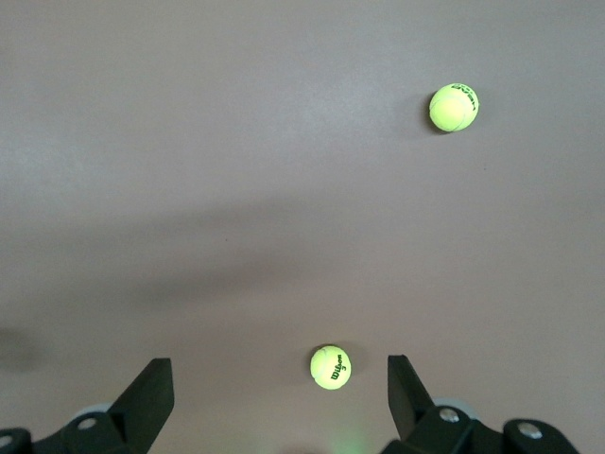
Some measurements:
**What's the camera's distance to the ball located at column 330, row 366?
A: 1058 millimeters B: 591 millimeters C: 3391 millimeters D: 1894 millimeters**
B

**Using depth, how far is the surface at column 123, row 193 from the ball located at column 330, row 366?
A: 430 millimeters B: 906 millimeters C: 1908 millimeters D: 204 millimeters**
A

**What is the Euclidean distance between the surface at column 96, row 229 and the surface at column 169, row 263?
A: 127 millimeters B: 259 millimeters**
A

**How far into the scene is the surface at column 169, row 263, counting from the camera?
A: 601 millimeters B: 1145 millimeters**
A

**quick q: the surface at column 47, row 405 under 400 millimeters from the cam?
A: Yes B: No**
B

**Tell me the distance between the camera and the surface at column 96, row 229.
A: 2137 millimeters B: 585 millimeters C: 1118 millimeters D: 4082 millimeters**
B

**Say the depth of the surface at column 357, row 39.
A: 536 millimeters B: 299 millimeters**
A

